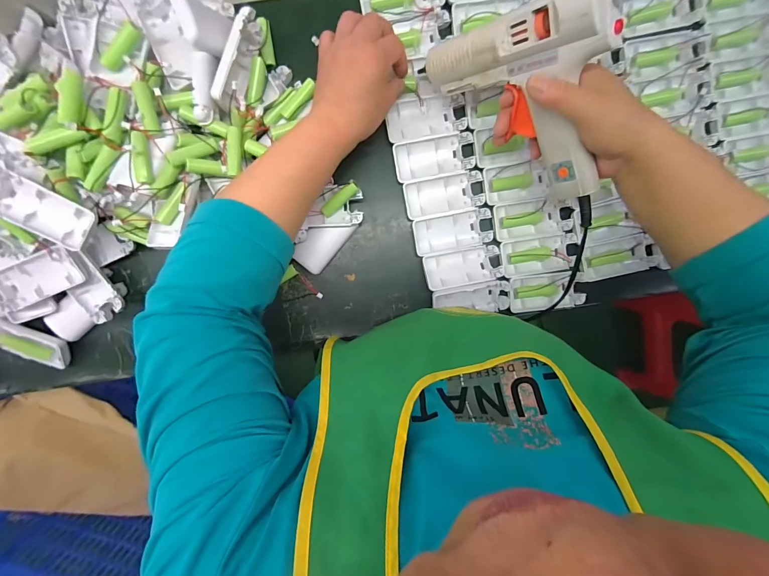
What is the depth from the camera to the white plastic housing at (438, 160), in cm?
40.5
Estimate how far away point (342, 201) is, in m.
0.38
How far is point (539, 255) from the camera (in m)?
0.41
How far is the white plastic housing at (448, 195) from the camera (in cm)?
40.9
